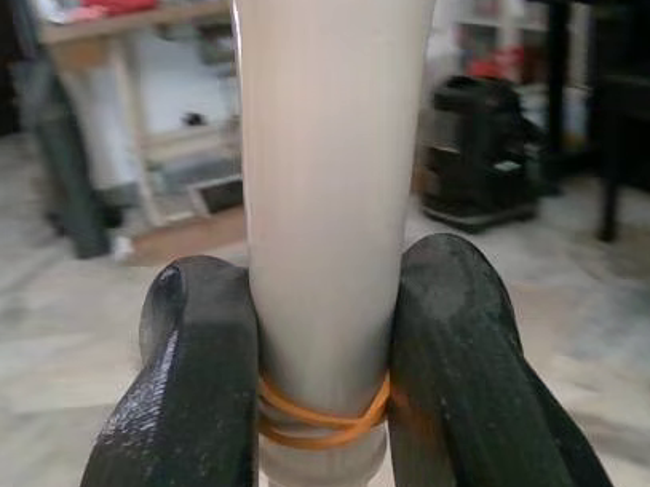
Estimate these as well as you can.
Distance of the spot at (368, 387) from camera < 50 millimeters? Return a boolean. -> false
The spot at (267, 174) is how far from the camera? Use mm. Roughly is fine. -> approximately 76 millimeters
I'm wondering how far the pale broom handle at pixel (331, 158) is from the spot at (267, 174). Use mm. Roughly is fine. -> approximately 8 millimeters
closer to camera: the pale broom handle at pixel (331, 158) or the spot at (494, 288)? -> the pale broom handle at pixel (331, 158)
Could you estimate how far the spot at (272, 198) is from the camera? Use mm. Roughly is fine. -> approximately 77 millimeters
